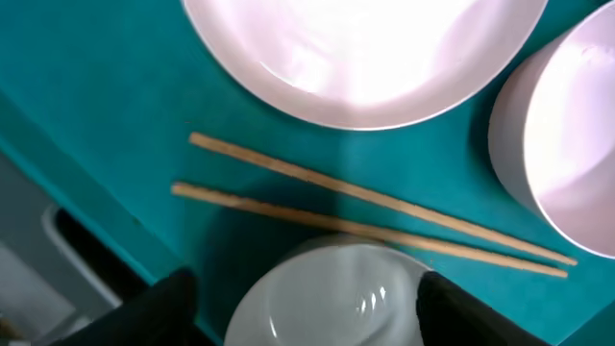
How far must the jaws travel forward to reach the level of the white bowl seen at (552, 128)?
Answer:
Estimated 103 mm.
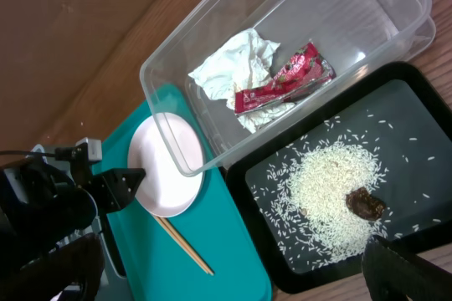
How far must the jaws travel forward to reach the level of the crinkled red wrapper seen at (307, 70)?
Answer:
Estimated 290 mm.
